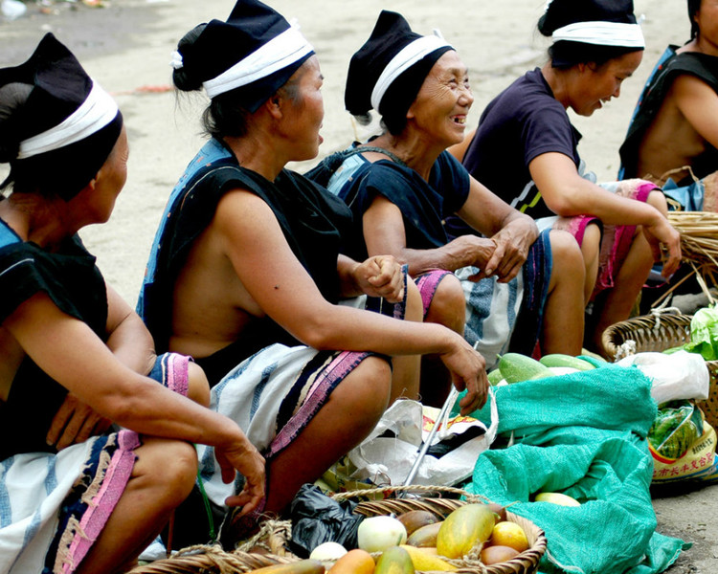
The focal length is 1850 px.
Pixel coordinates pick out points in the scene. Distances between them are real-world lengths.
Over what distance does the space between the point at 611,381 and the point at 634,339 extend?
1.62 metres

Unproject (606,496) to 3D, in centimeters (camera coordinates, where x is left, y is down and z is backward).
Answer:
(-70, 59, -525)

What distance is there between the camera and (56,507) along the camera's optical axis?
4137mm

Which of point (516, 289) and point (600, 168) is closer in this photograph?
point (516, 289)

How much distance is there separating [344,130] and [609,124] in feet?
7.84

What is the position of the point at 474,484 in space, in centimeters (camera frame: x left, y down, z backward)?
(-33, 56, -529)

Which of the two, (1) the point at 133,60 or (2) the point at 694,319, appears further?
(1) the point at 133,60

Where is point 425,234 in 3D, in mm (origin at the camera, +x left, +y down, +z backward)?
(-242, -190, -6758)

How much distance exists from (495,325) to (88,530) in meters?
3.10

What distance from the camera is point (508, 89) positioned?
812cm

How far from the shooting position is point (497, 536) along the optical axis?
4.42m

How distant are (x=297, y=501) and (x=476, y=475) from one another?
69 centimetres

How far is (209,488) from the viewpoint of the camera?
517 cm

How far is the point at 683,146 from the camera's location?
29.8 feet

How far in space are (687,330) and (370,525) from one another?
11.5ft

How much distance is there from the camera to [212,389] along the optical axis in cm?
529

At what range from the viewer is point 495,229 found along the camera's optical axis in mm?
7504

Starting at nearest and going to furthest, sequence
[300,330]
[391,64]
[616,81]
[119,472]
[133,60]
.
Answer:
[119,472] → [300,330] → [391,64] → [616,81] → [133,60]

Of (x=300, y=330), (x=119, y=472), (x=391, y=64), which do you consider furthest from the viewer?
(x=391, y=64)

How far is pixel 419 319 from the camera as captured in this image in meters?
5.85

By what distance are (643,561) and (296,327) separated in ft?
3.97

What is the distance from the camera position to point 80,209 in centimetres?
445
